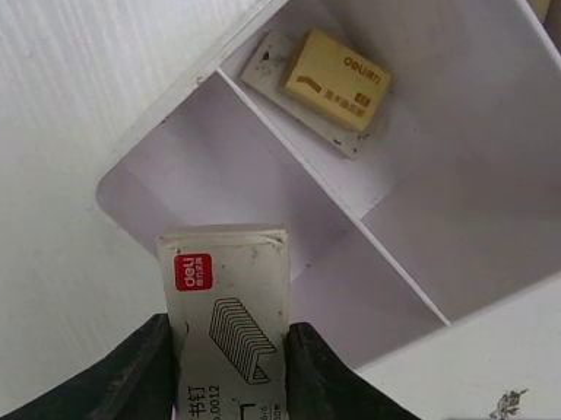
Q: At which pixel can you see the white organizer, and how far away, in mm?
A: (476,126), 174 mm
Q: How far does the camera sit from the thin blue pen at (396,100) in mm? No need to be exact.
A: This image doesn't seem to have a thin blue pen in it.
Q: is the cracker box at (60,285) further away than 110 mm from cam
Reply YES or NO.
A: I can't spot any cracker box.
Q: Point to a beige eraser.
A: (333,85)
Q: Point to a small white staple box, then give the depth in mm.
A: (227,330), 132 mm
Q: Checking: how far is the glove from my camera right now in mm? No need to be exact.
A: I'd need a view that shows the glove, and this one doesn't.
